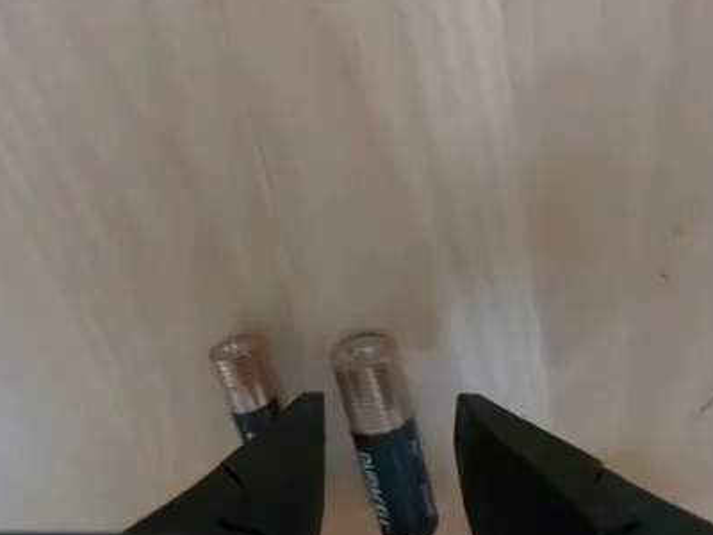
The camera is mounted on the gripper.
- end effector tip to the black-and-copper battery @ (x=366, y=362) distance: 0.012 metres
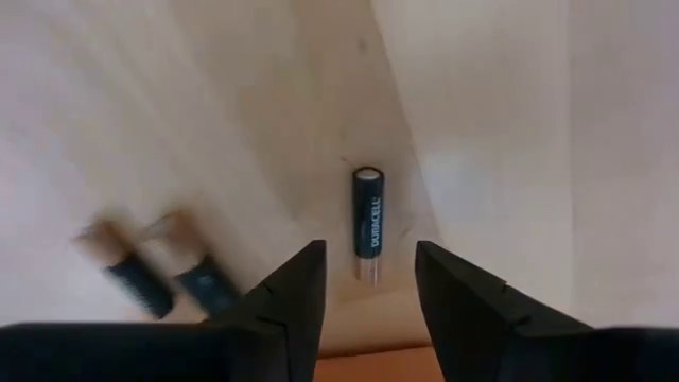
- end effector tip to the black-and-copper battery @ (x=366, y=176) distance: 0.024 metres
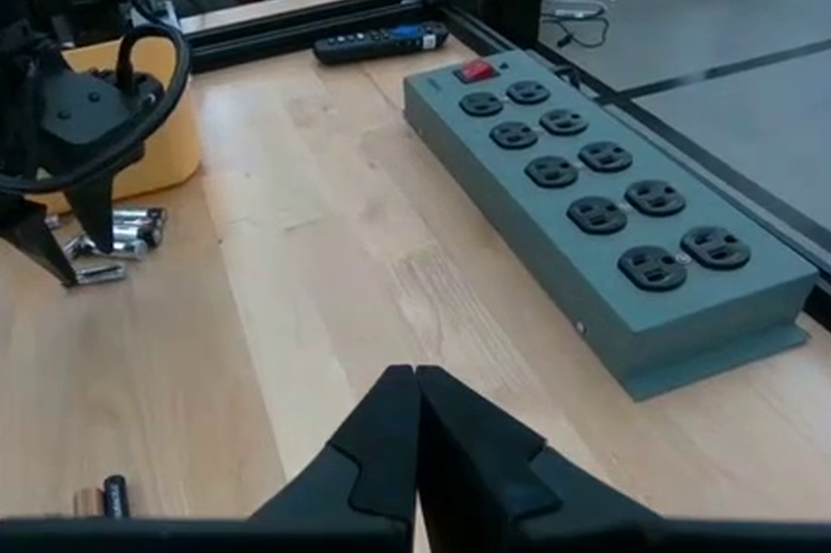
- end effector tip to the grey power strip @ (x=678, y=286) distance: 0.254 metres
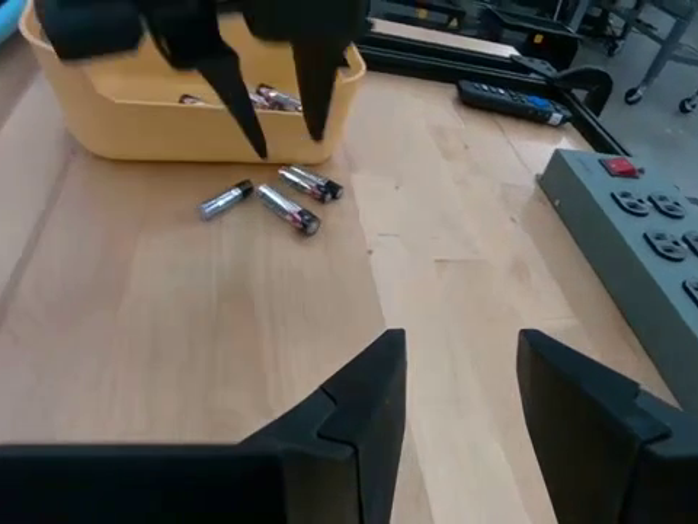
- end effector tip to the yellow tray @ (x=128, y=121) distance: 0.291 metres
